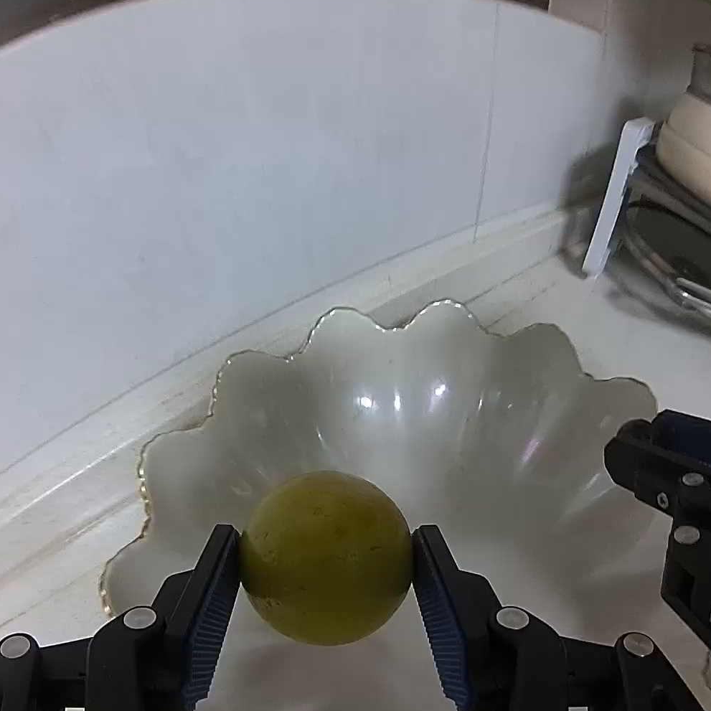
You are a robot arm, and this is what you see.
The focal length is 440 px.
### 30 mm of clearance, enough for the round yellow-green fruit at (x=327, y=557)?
No

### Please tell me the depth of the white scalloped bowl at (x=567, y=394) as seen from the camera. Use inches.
8.6 in, roughly.

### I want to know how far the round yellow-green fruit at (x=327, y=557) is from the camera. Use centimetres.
Close to 9.2 cm.

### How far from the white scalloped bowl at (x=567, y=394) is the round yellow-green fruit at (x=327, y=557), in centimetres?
Roughly 19.1 cm in a straight line.

